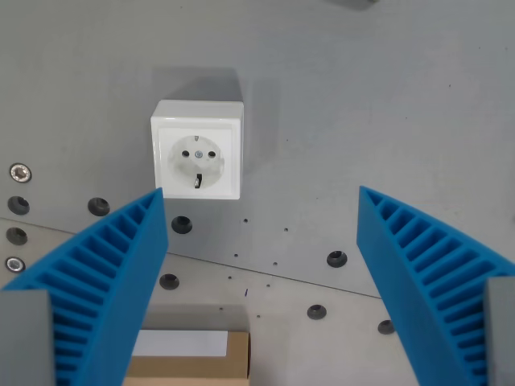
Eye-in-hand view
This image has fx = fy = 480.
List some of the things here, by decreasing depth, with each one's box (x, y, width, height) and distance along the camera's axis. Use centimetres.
- metal screw: [5, 257, 20, 16]; 43.4 cm
- brown cardboard box: [123, 332, 127, 54]; 42.3 cm
- metal screw: [10, 163, 21, 20]; 39.5 cm
- white power socket: [150, 100, 94, 99]; 34.8 cm

